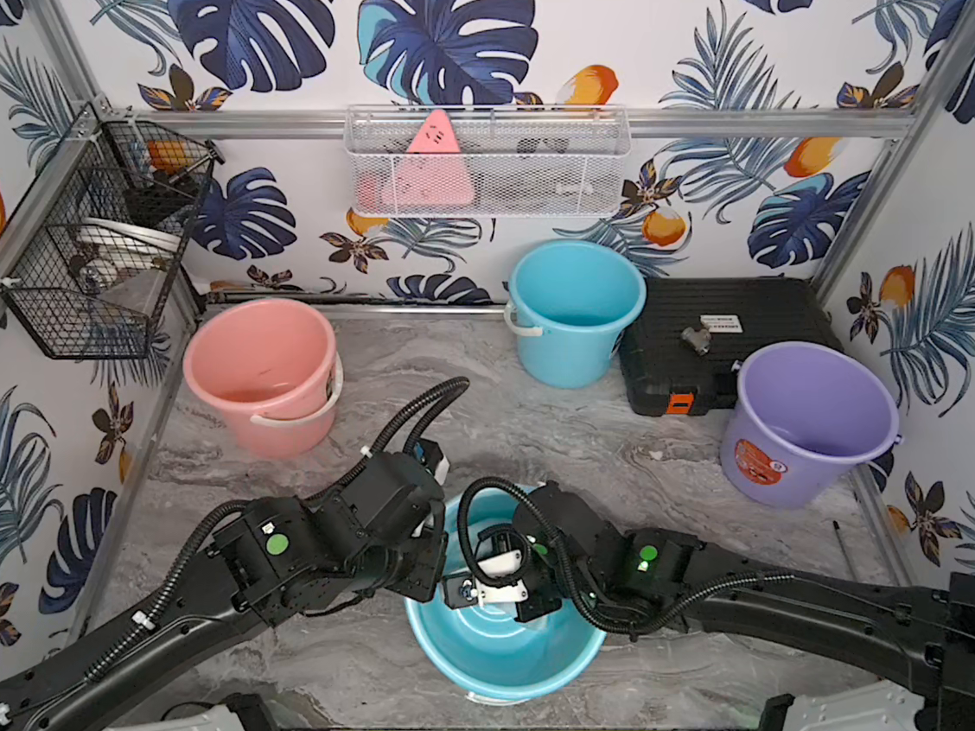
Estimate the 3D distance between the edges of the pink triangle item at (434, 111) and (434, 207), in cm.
13.3
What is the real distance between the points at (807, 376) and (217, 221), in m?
0.984
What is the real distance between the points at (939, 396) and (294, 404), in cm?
91.0
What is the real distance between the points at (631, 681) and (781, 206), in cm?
79.1
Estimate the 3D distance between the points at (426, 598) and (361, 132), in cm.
67.7
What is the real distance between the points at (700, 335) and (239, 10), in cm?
83.2
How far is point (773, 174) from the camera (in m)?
1.037
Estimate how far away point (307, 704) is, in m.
0.813
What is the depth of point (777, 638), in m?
0.506
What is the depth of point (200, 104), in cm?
94.4
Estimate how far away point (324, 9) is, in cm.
83.8
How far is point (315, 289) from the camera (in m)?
1.293
